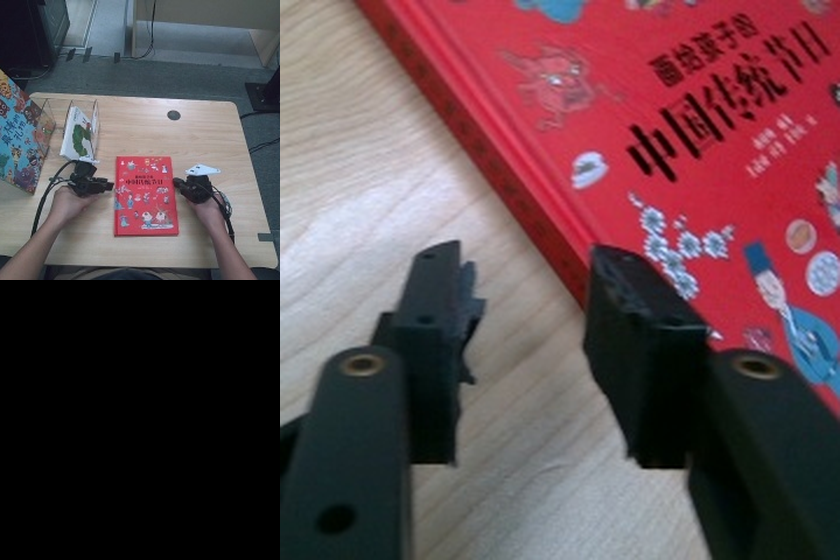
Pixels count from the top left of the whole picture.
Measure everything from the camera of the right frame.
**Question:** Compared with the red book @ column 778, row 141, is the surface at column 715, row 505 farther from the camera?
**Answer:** no

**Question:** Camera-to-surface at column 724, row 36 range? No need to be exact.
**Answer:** Depth: 168 mm.

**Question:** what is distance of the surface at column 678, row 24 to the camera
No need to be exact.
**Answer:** Roughly 159 mm from the viewpoint.

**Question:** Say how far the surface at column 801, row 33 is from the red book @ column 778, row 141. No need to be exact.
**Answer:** I get 52 mm.

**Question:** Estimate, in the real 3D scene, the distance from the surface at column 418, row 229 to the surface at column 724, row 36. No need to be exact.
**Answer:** Best guess: 119 mm.

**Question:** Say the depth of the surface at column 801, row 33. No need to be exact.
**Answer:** Around 189 mm.

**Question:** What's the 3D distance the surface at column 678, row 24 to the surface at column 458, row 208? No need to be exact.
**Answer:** About 93 mm apart.

